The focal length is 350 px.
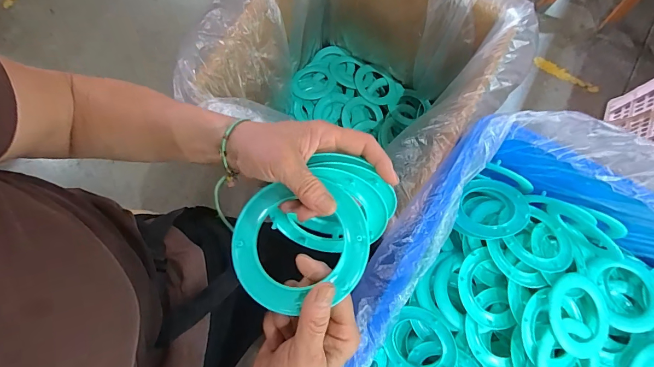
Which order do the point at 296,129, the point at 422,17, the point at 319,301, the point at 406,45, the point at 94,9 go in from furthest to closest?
the point at 94,9 → the point at 406,45 → the point at 422,17 → the point at 296,129 → the point at 319,301

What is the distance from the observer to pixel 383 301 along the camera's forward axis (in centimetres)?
39.9

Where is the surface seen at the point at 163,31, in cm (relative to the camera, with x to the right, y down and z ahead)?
(-56.4, -52.3, 121.2)

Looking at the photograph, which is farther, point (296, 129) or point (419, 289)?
point (419, 289)

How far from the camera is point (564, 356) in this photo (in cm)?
46.5

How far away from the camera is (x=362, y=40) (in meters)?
0.812

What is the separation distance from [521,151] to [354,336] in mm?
356

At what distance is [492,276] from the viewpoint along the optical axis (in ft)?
1.653

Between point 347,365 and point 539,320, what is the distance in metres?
0.285

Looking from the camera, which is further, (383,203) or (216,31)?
(216,31)

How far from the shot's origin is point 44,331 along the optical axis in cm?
18.5

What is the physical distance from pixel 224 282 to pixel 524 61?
546 mm

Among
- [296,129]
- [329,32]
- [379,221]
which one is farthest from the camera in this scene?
[329,32]

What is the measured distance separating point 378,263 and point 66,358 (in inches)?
12.17

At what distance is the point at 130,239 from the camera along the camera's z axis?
0.352 m

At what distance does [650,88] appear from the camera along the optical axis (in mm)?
997

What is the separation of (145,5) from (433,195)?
1.307 m

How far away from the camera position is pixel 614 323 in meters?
0.488

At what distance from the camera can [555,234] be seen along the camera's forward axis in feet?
1.710

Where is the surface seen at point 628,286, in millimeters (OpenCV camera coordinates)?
(448, 154, 523)

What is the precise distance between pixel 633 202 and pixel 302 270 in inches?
17.39

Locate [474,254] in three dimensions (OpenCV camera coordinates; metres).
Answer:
(0.205, 0.099, 0.491)

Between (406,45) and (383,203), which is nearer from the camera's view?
(383,203)
